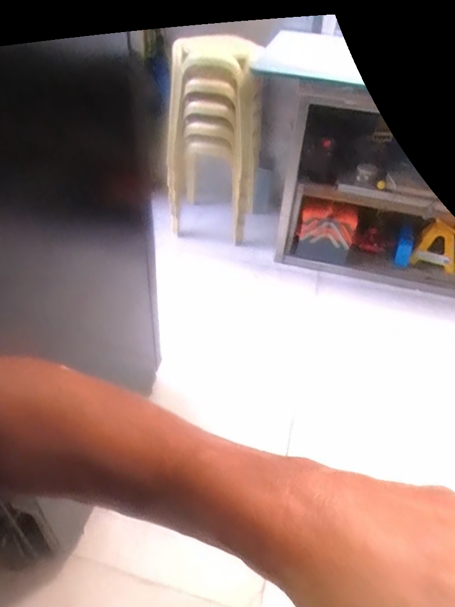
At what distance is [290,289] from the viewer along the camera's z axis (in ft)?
5.155

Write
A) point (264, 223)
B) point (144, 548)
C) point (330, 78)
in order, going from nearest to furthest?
1. point (144, 548)
2. point (330, 78)
3. point (264, 223)

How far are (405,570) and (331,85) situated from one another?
126.2 centimetres

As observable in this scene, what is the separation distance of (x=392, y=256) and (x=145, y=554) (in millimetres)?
1237

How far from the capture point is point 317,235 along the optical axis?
153.2 centimetres

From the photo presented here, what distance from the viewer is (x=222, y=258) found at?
162.3cm

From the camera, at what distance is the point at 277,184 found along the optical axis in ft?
5.566

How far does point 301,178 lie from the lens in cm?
142.9

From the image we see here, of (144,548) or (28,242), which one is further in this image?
(144,548)

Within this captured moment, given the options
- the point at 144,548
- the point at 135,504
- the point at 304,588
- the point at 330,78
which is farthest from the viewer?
the point at 330,78

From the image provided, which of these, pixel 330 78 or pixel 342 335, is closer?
pixel 330 78

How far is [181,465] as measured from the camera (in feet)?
0.595

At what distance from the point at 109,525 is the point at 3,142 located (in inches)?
32.49

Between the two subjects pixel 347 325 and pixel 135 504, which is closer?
pixel 135 504

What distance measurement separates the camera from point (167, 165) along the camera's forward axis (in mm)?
1577

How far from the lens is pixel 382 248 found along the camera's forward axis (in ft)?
5.152

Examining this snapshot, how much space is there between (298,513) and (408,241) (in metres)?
1.560

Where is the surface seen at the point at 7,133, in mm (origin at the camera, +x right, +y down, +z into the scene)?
(-287, -222, 565)

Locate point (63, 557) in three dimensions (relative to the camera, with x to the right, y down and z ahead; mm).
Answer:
(-359, 555, 948)

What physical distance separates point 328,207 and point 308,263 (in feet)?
0.752

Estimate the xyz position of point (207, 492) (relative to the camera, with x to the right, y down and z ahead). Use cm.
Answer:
(-0.8, 7.5, 17.1)

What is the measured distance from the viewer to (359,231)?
1514 mm

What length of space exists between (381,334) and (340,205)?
0.479 meters
